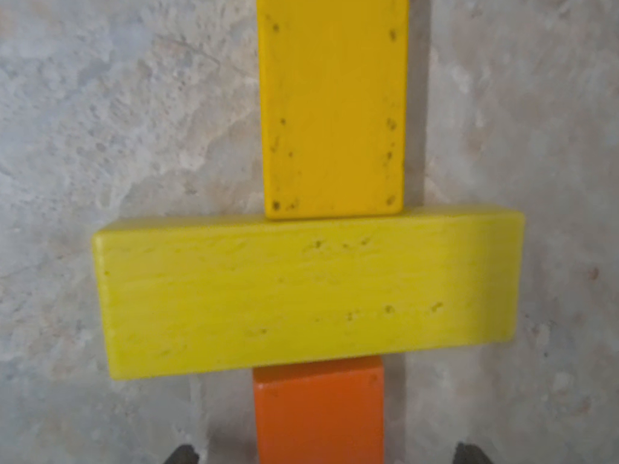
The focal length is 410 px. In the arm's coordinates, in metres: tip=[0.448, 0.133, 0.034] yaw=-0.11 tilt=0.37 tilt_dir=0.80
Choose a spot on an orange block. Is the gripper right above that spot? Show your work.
Orange block: pixel (320, 449)
Going straight down, the gripper lands at: (326, 463)
Offset right in the picture ≈ -0.002 m
Offset up in the picture ≈ 0.005 m
Picture right, in the arm's axes = (cos(yaw), sin(yaw)) = (cos(-0.11), sin(-0.11)) = (0.994, -0.110)
Picture up, in the arm's axes = (-sin(yaw), cos(yaw)) = (0.110, 0.994)
Move = offset right * picture right + offset up * picture up = -0.002 * (0.994, -0.110) + 0.005 * (0.110, 0.994) = (-0.001, 0.005) m
Target = tip + move = (0.448, 0.133) + (-0.001, 0.005) = (0.447, 0.138) m
Length of the move = sqrt((-0.001)^2 + 0.005^2) = 0.005 m
Lined up (within 0.02 m)? 0.005 < 0.02, so yes
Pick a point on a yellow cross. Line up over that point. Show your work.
Yellow cross: pixel (307, 285)
Going straight down, the gripper lands at: (326, 463)
Offset right in the picture ≈ -0.005 m
Offset up in the picture ≈ 0.042 m
Picture right, in the arm's axes = (cos(yaw), sin(yaw)) = (cos(-0.11), sin(-0.11)) = (0.994, -0.110)
Picture up, in the arm's axes = (-sin(yaw), cos(yaw)) = (0.110, 0.994)
Move = offset right * picture right + offset up * picture up = -0.005 * (0.994, -0.110) + 0.042 * (0.110, 0.994) = (0.000, 0.042) m
Target = tip + move = (0.448, 0.133) + (0.000, 0.042) = (0.448, 0.175) m
Length of the move = sqrt(0.000^2 + 0.042^2) = 0.042 m
Lined up before moving (within 0.02 m)? 0.042 >= 0.02, so no
